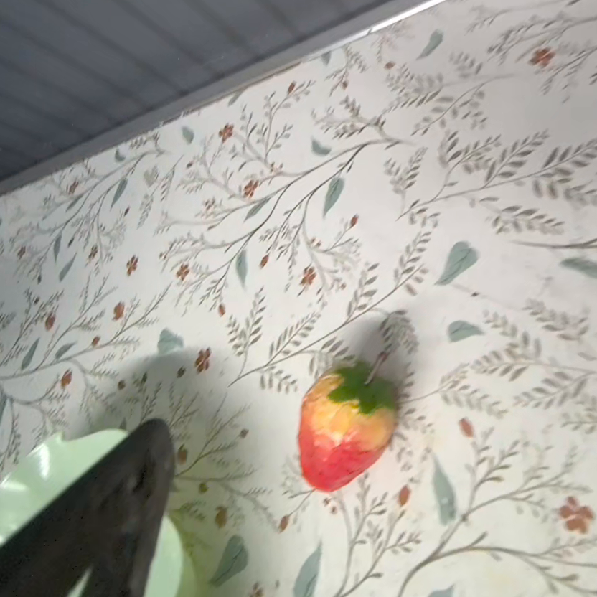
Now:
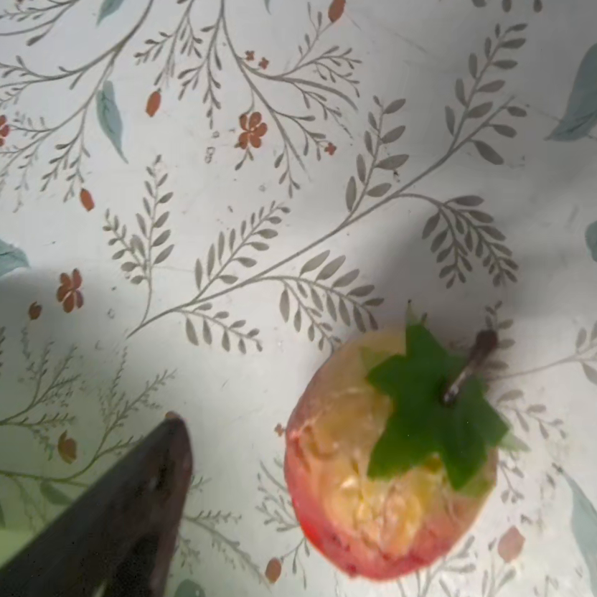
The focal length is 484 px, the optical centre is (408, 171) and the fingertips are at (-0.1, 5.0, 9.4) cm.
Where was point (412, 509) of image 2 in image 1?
[344, 422]
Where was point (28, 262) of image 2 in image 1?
[183, 344]
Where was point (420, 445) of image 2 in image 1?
[350, 396]
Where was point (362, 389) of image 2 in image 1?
[333, 376]
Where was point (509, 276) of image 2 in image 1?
[414, 349]
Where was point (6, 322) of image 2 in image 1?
[163, 379]
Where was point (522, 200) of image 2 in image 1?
[422, 312]
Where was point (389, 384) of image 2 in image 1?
[344, 376]
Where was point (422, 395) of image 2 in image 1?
[357, 381]
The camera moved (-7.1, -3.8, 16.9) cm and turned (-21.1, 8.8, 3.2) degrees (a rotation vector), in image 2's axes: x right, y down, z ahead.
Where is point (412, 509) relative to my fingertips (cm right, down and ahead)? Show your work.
In image 1: (344, 422)
Lens distortion: small
Corrected for the turn = (344, 422) rotated by (21.1, -8.8, -3.2) degrees = (285, 233)
Disparity in y = 233 − 509 = -276 px
Pixels from centre = 233 − 171 = 62 px
Depth = (focal length × move down − pixels from centre × move ahead) ÷ disparity = (484 × (-3.8) − 62 × 16.9) ÷ (-276) = (-1839.2 − 1047.8) ÷ (-276) = -2887 ÷ (-276) = 10.5 cm
Right of the camera ≈ 0.1 cm
Down from the camera ≈ 6.9 cm
From the fingertips = (right, down, depth) − fingertips = (0.1, 6.9, 10.5) − (-0.1, 5.0, 9.4) = (0.2, 1.9, 1.1) cm
Is that point where the fingertips would close? no
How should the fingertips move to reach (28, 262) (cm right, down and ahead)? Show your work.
In image 1: (183, 344)
Lens distortion: small, but non-square pixels can throw off triangulation
Depth ≈ 21.2 cm
Right of the camera ≈ -16.6 cm
Down from the camera ≈ 3.8 cm
From the fingertips = (right, down, depth) − fingertips = (-16.6, 3.8, 21.2) − (-0.1, 5.0, 9.4) = (-16.5, -1.2, 11.8) cm
Is that point where the fingertips would close? no
